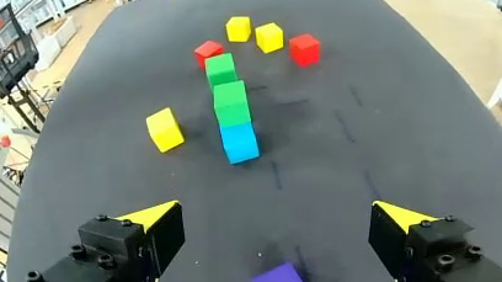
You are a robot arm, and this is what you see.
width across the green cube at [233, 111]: 3.0 cm.
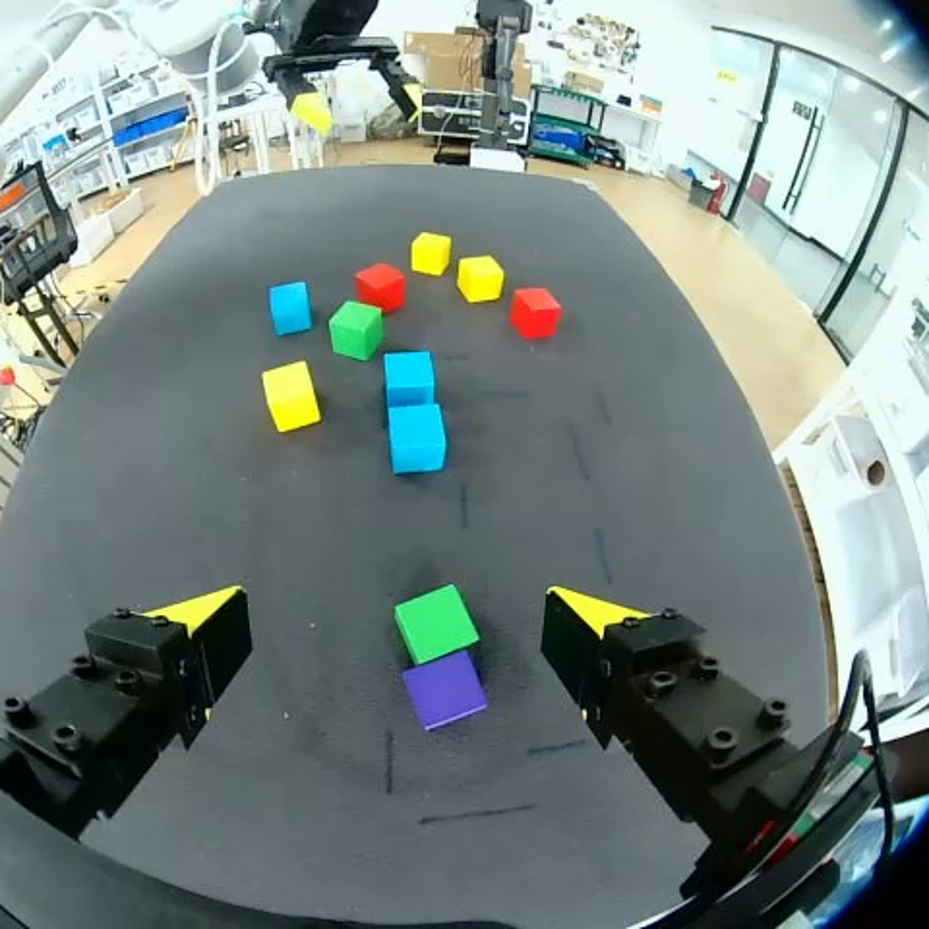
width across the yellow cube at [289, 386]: 3.1 cm.
